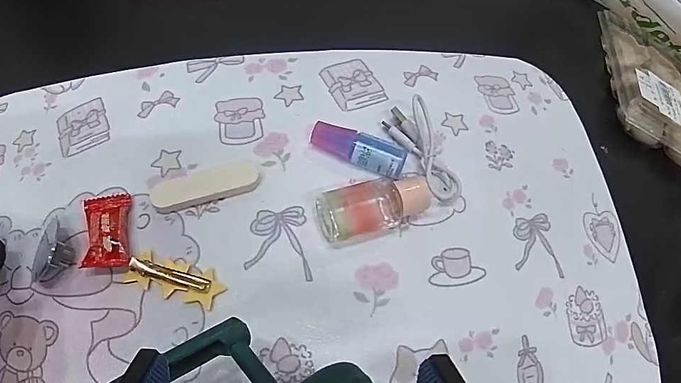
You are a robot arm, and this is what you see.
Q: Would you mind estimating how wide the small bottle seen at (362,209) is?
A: 28 mm
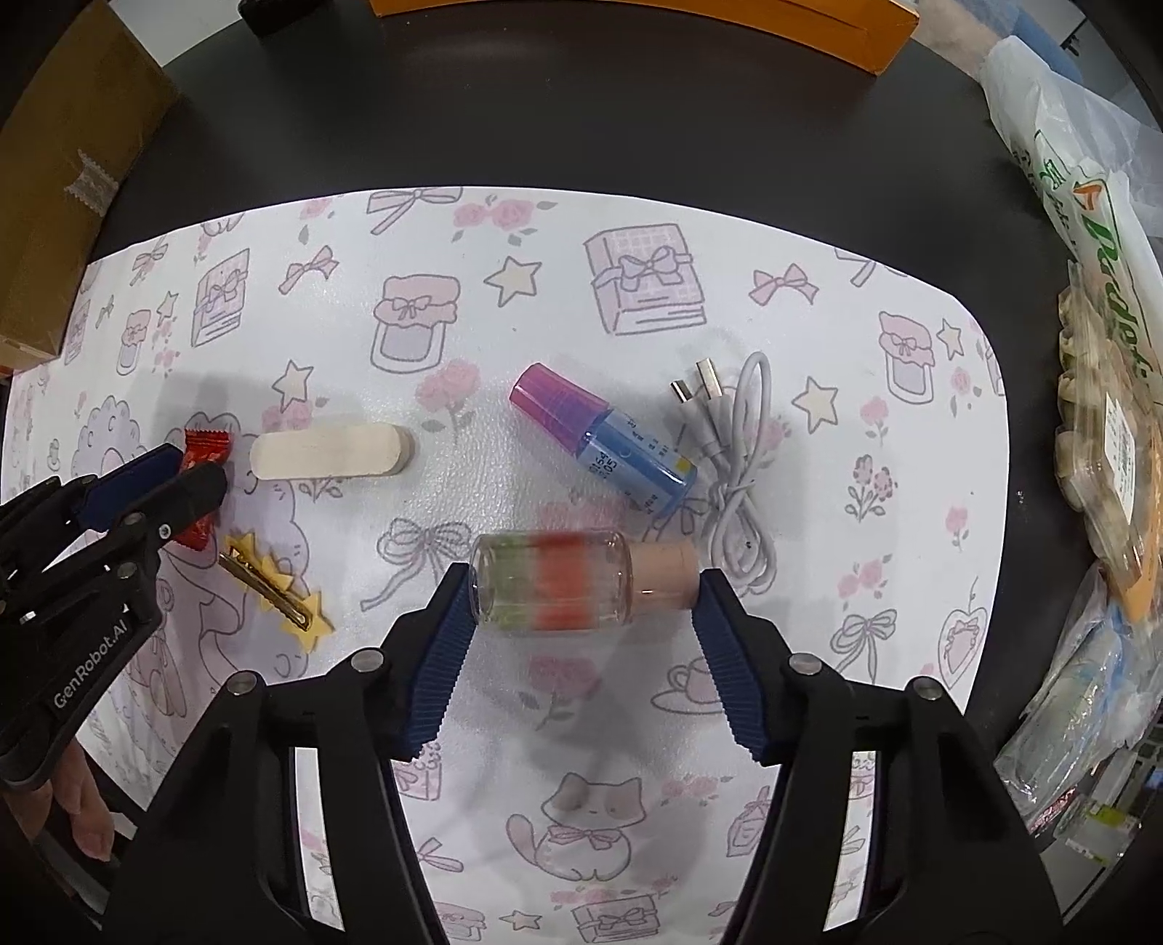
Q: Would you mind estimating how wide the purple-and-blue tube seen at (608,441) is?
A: 18 mm
